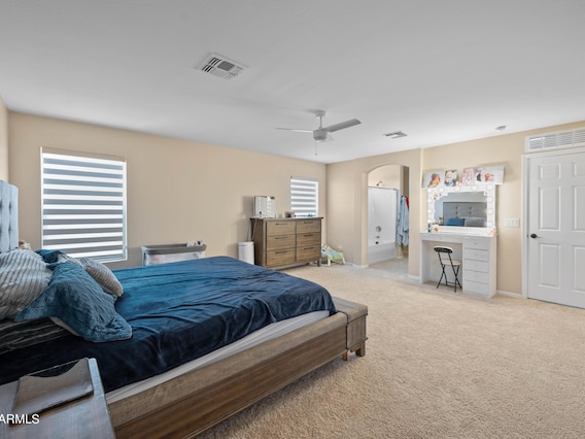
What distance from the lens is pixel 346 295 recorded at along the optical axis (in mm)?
4392

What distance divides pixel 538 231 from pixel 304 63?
4.20 metres

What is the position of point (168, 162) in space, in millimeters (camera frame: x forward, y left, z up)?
(4665, 2050, 946)

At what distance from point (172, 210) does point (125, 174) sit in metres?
0.87

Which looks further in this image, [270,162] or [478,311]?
[270,162]

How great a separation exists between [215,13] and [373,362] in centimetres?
290

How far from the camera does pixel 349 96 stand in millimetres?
2934

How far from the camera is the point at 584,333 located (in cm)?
301

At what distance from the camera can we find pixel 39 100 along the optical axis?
3.08 m

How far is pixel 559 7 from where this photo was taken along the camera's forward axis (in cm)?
165

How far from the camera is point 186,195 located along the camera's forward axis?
4.89 metres

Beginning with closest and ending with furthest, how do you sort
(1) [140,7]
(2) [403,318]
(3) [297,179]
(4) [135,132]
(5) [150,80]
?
(1) [140,7], (5) [150,80], (2) [403,318], (4) [135,132], (3) [297,179]

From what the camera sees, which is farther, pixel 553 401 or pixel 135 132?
pixel 135 132

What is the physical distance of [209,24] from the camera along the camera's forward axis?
1831 millimetres

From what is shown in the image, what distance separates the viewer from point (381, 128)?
4.05 meters

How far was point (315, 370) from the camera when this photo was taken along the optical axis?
7.71 ft

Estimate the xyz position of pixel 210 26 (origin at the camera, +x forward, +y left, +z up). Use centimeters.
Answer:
(185, 54, 127)

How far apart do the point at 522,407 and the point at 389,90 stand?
2787mm

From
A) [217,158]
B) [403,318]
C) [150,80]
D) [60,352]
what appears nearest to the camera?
[60,352]

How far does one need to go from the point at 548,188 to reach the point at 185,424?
5144 mm

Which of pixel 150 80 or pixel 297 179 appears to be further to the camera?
pixel 297 179

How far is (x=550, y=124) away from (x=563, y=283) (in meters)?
2.22

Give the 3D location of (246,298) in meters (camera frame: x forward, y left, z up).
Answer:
(2.09, 0.34, -0.59)
